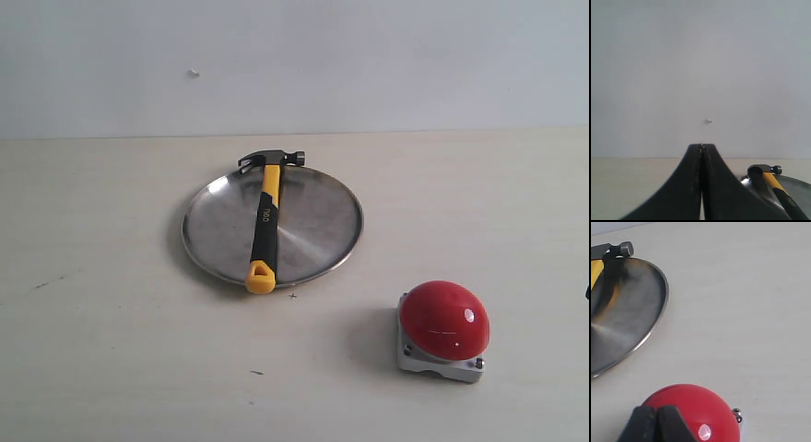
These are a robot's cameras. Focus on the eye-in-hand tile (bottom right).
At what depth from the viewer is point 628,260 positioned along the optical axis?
555 mm

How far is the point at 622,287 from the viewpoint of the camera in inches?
21.03

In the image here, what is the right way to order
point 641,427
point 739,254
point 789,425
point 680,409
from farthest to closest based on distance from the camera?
point 739,254, point 789,425, point 680,409, point 641,427

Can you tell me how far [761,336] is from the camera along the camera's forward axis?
411mm

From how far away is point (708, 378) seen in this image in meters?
0.388

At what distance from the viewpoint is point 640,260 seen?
54.4cm

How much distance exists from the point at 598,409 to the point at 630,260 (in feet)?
0.823

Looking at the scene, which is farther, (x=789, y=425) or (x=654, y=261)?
(x=654, y=261)

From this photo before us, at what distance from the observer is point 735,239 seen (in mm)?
550

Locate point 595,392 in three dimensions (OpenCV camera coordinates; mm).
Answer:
(-120, 69, 411)

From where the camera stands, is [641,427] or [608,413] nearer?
[641,427]

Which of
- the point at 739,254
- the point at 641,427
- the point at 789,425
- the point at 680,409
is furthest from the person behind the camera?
the point at 739,254

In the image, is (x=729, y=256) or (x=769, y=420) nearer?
(x=769, y=420)

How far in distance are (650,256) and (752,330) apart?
0.237m

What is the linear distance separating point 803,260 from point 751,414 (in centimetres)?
22.5

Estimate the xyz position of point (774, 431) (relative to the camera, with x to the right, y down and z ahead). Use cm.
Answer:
(6.2, 8.6, 33.3)

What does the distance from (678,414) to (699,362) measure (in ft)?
0.972

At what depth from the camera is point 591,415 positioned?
0.389 m

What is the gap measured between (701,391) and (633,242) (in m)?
0.383

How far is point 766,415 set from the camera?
1.133 feet

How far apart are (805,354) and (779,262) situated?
15.4 cm

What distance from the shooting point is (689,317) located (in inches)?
18.08

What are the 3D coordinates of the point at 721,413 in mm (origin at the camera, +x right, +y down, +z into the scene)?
(16, 66, 309)
